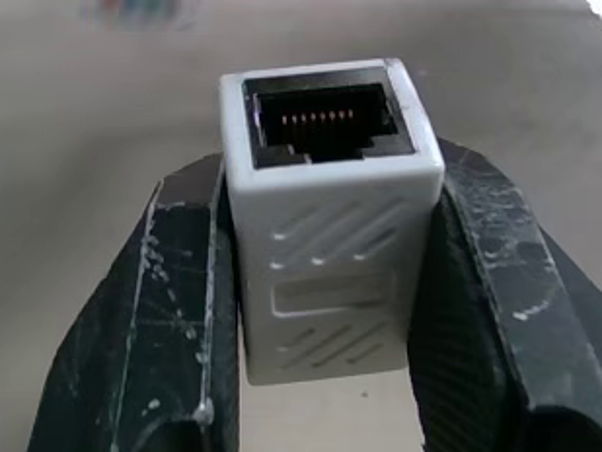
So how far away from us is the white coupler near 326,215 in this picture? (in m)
0.077 meters

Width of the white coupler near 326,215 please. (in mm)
20 millimeters

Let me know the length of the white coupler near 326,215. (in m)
0.037 meters

